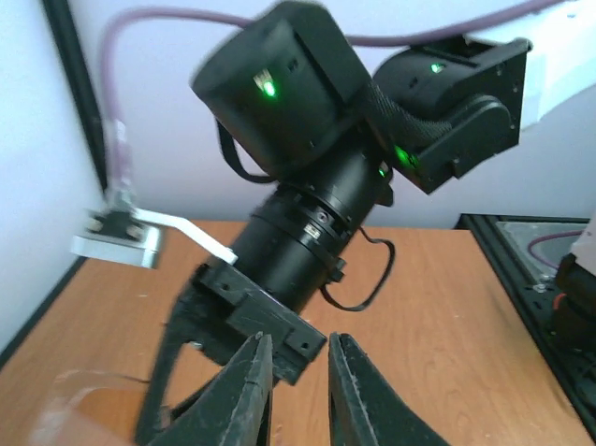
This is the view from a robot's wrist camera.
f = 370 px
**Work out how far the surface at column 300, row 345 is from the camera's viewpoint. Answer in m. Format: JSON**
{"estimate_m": 0.167}

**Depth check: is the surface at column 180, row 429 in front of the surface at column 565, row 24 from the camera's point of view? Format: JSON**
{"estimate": true}

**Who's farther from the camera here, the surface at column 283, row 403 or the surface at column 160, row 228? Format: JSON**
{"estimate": "surface at column 283, row 403"}

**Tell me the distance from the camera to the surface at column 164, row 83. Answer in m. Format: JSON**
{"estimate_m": 0.641}

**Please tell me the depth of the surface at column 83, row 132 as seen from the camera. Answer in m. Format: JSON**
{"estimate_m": 0.664}

